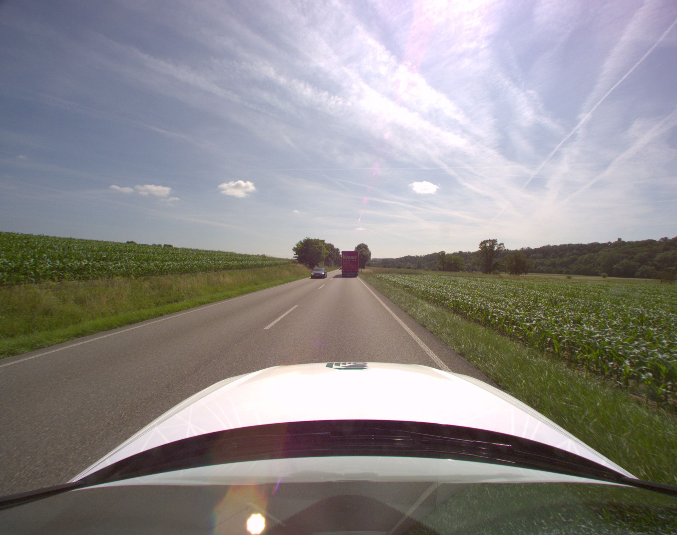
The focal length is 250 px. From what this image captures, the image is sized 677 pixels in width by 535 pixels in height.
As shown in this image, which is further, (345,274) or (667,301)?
(345,274)

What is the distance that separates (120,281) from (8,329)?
266 inches

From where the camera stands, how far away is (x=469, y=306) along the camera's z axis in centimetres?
1039

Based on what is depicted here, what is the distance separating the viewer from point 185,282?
13759mm

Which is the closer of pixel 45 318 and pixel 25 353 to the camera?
pixel 25 353

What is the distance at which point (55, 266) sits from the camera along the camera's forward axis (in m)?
11.1

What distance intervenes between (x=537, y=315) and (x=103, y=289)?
16.0 metres

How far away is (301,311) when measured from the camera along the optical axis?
8770 millimetres

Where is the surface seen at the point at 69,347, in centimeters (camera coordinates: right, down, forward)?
(-544, 159, 504)

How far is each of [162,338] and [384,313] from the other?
6.00 metres

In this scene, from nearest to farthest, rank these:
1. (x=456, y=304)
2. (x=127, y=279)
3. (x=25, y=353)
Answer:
(x=25, y=353) → (x=456, y=304) → (x=127, y=279)

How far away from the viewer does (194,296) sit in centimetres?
1369

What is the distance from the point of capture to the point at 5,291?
7.45m

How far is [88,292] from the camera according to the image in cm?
936

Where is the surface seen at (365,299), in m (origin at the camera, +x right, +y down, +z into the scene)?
(1.03, 1.52, 11.70)

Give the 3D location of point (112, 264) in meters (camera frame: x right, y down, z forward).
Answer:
(-11.86, -0.08, 13.03)

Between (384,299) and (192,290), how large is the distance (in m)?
10.5

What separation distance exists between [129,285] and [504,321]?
51.1 ft

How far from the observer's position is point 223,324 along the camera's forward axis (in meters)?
6.90

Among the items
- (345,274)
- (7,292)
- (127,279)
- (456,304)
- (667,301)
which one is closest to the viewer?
(7,292)

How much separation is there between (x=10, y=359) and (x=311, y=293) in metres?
11.2

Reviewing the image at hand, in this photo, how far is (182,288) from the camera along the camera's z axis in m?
13.3

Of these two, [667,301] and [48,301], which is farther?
[667,301]
